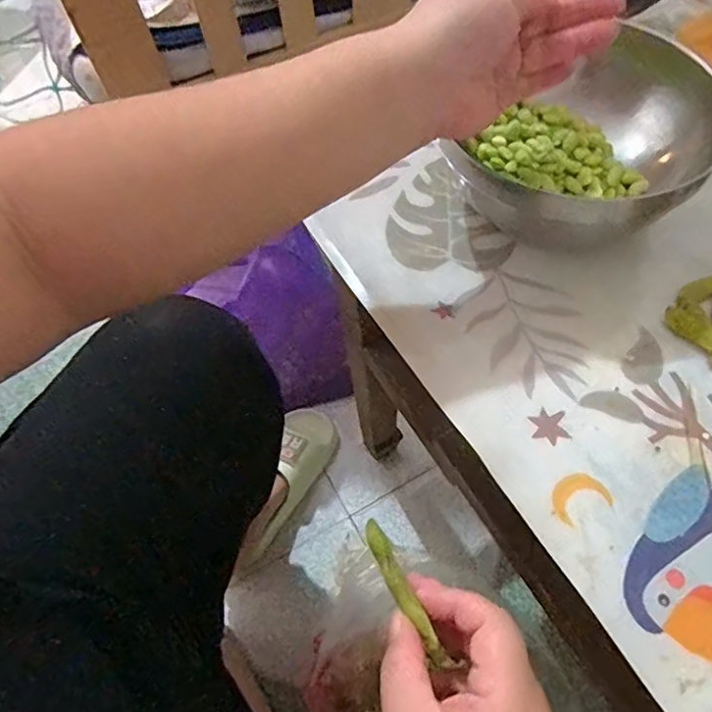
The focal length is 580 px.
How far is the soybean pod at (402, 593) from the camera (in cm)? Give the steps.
Opposite edges: (366, 521), (441, 667)
True span ≈ 7.9 cm
Span in pixels = √((441 - 366)² + (667 - 521)²) = 164 px
Depth = focal length × true span / span in pixels = 580 × 7.9 / 164 = 27.9 cm
